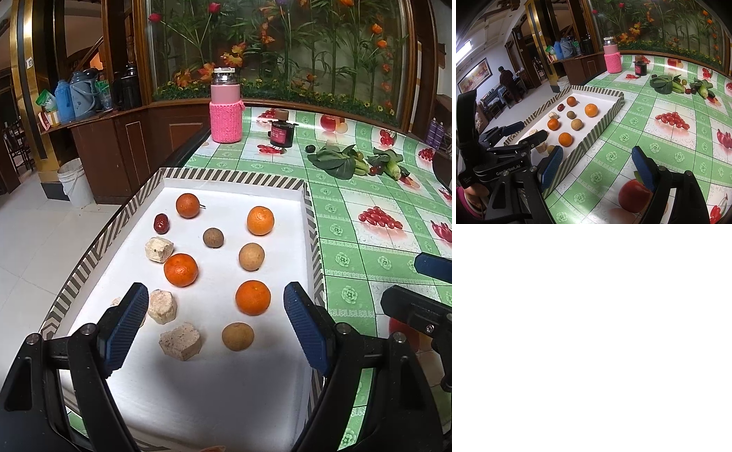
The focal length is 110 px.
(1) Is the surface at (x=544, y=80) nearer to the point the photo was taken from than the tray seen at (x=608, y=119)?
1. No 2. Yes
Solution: 1
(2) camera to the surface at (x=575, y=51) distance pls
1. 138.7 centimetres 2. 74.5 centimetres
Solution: 1
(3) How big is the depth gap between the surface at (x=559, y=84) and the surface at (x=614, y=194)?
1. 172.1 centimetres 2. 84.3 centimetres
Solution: 1
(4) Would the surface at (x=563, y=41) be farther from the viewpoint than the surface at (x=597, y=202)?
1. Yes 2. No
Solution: 1
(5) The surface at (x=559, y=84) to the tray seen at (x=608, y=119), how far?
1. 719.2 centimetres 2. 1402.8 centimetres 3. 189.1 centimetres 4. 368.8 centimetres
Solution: 3
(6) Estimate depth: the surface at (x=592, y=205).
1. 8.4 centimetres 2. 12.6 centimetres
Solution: 2
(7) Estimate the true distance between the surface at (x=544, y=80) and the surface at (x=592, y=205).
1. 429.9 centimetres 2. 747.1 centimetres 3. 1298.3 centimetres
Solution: 1
